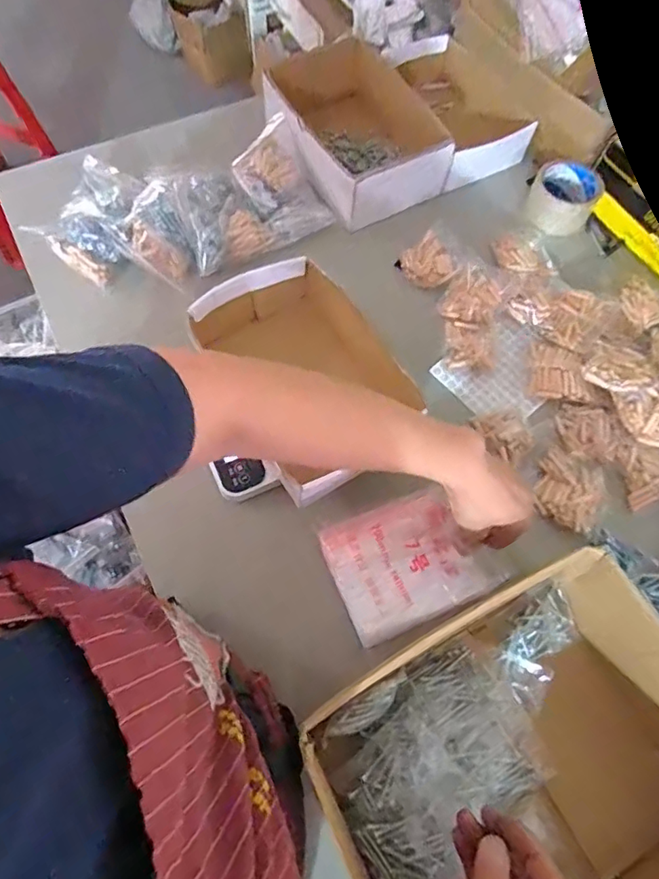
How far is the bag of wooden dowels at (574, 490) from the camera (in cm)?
59.6
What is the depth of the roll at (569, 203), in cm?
76.0
